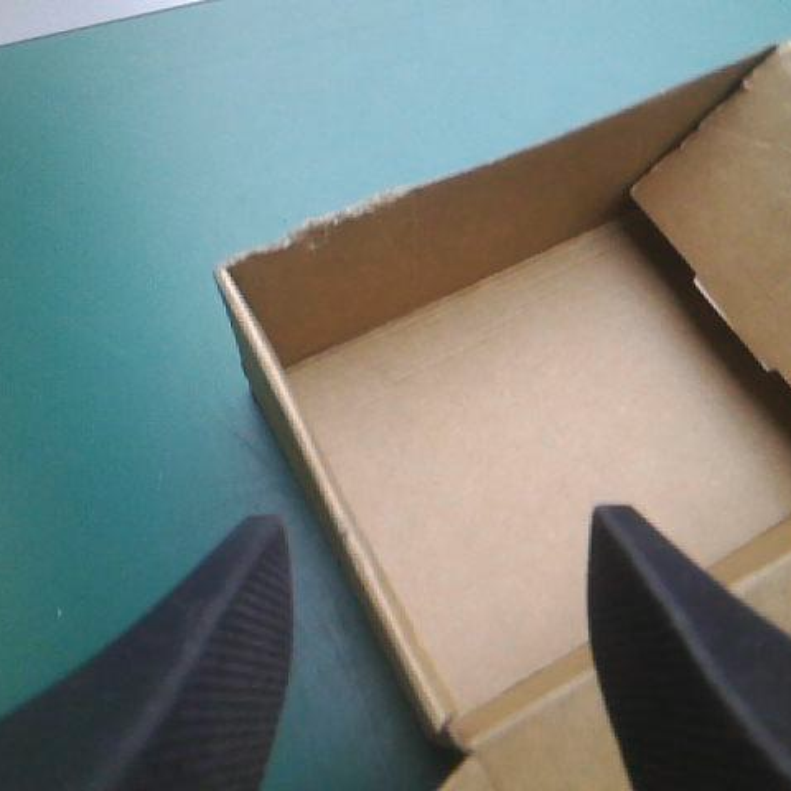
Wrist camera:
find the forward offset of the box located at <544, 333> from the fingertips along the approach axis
29.3 cm more.
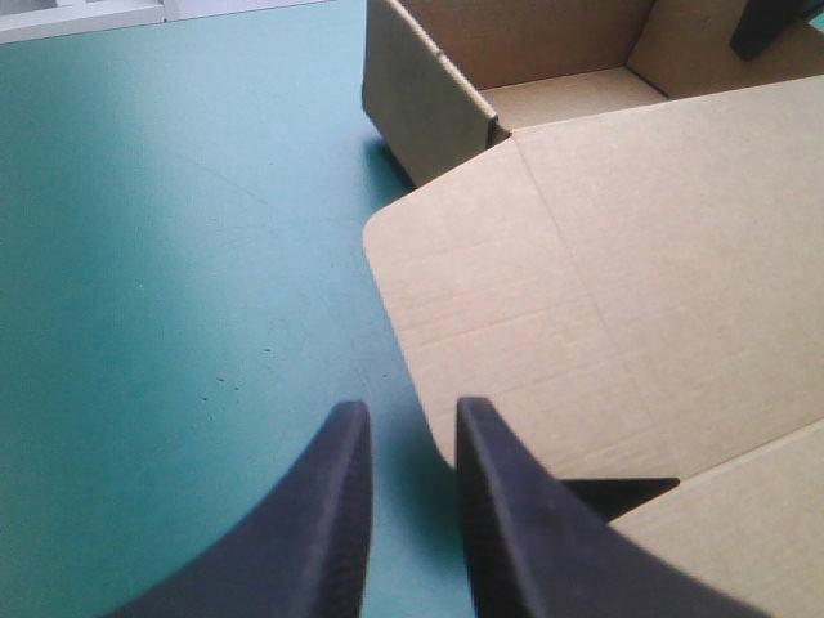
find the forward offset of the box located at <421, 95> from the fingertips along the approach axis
29.9 cm more.
